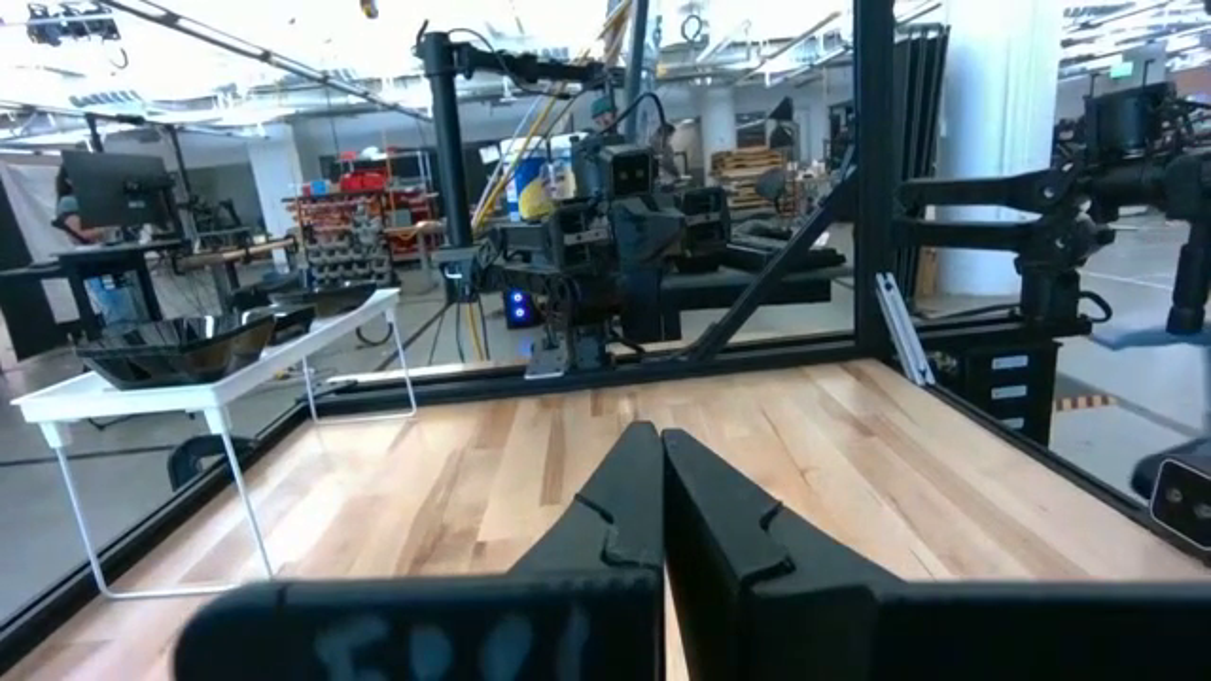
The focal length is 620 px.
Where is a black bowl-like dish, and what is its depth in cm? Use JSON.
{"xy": [182, 350], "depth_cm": 38.8}
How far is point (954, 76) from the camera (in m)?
3.082
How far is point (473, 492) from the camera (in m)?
0.453
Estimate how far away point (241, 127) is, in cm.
396.6
